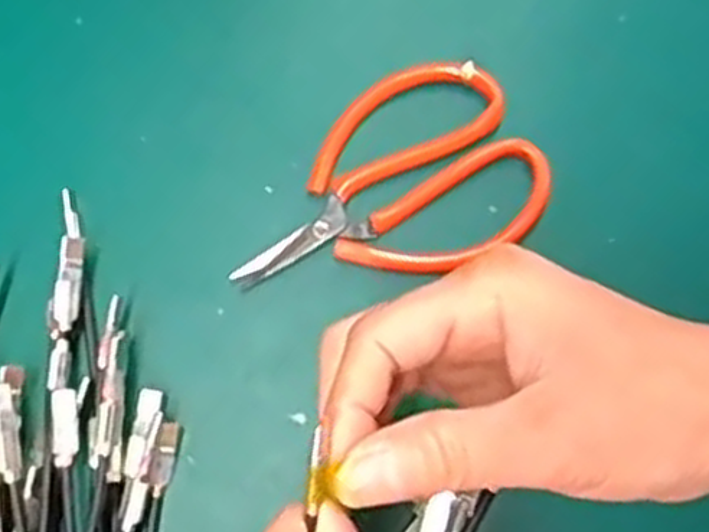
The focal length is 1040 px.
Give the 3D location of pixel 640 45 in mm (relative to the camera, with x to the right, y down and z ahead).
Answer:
(108, -83, 395)

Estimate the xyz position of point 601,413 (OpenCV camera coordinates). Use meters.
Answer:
(0.060, 0.036, 0.253)

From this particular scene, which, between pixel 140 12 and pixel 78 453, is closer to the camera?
pixel 78 453

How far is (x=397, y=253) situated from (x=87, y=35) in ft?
0.476

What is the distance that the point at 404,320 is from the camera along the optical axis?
268 mm

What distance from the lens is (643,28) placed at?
395mm

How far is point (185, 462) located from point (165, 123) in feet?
0.405

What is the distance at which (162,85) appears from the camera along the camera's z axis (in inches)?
15.29

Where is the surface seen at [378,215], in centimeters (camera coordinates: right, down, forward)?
(0.8, -1.8, 37.3)

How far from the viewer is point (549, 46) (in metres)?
0.398

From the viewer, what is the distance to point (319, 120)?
39.1 cm

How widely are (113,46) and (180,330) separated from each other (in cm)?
11.2

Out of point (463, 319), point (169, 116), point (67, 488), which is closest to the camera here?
point (463, 319)

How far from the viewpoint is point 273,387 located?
0.370m

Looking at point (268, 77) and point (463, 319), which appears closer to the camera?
point (463, 319)

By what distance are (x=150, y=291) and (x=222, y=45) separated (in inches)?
3.83

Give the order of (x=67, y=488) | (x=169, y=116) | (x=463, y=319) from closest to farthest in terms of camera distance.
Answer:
(x=463, y=319) → (x=67, y=488) → (x=169, y=116)

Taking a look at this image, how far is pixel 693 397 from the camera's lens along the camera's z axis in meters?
0.258

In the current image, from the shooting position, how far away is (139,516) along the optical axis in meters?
0.344

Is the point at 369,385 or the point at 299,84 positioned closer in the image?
the point at 369,385

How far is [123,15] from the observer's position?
0.395 m

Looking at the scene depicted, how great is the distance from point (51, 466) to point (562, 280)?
0.184 meters

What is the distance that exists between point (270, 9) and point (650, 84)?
147mm
